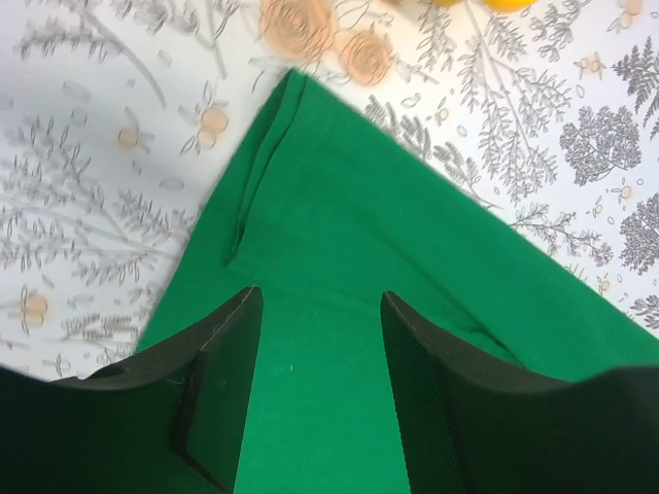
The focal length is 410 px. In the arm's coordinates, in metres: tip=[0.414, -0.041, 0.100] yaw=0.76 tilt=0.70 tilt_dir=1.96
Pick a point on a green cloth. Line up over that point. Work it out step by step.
Green cloth: at (323, 216)
Going straight down, the gripper lands at: (275, 250)
Error right in the image ≈ 0.029 m
Error up in the image ≈ 0.018 m
Image right, in the arm's axes = (cos(yaw), sin(yaw)) = (cos(0.76), sin(0.76)) = (0.725, 0.689)
Image up, in the arm's axes = (-sin(yaw), cos(yaw)) = (-0.689, 0.725)
Move = error right × image right + error up × image up = 0.029 × (0.725, 0.689) + 0.018 × (-0.689, 0.725) = (0.009, 0.033) m
Target = tip + move = (0.414, -0.041) + (0.009, 0.033) = (0.423, -0.008) m
Distance to move = √(0.009² + 0.033²) = 0.034 m
Lined up already (within 0.02 m)? 0.034 ≥ 0.02, so no
